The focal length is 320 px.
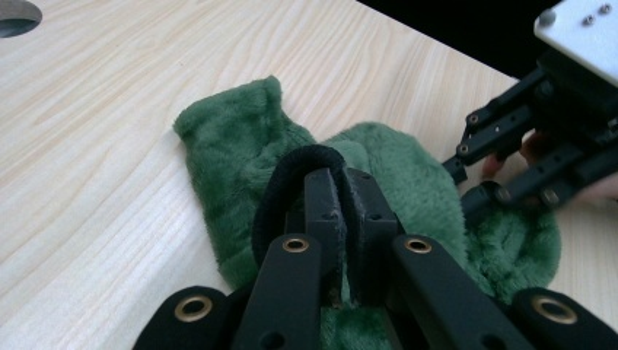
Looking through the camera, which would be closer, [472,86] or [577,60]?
[577,60]

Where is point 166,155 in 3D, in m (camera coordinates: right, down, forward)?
(-0.093, -0.013, 0.208)

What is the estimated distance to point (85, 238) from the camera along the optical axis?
0.170m

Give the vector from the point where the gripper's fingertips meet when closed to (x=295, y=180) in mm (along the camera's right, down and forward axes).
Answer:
(-15, -5, 3)

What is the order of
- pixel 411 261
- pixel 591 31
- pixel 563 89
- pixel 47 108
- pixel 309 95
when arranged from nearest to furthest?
pixel 411 261
pixel 591 31
pixel 563 89
pixel 47 108
pixel 309 95

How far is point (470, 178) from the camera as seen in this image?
0.258 metres

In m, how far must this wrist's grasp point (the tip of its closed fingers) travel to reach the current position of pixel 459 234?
0.077

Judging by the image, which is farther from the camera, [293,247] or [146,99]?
[146,99]

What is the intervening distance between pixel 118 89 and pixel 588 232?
0.384m

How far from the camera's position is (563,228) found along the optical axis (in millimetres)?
254

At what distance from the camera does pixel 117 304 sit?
158 mm

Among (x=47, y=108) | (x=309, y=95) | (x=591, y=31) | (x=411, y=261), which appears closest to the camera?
(x=411, y=261)

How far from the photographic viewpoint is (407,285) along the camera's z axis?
6.4 cm

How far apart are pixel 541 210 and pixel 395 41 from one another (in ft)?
0.725

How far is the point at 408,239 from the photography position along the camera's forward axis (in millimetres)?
75

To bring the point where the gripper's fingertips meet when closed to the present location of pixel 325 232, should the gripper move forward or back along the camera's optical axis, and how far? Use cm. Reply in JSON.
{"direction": "back", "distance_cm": 3.4}

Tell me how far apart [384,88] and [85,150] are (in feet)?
0.799

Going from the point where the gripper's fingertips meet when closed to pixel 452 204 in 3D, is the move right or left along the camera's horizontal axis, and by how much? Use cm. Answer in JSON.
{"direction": "right", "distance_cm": 6.0}

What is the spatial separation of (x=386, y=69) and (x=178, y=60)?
19.3cm

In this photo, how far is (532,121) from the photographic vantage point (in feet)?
0.650

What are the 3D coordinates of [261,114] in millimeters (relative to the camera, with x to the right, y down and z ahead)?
(-31, -41, 217)

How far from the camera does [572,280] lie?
0.228 meters

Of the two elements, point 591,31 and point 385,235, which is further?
point 591,31

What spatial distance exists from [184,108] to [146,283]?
12.5cm

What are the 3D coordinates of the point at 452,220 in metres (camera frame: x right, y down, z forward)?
(0.069, 0.022, 0.150)

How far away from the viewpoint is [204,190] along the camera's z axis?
7.58 inches

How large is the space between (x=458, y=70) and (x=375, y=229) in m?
0.328
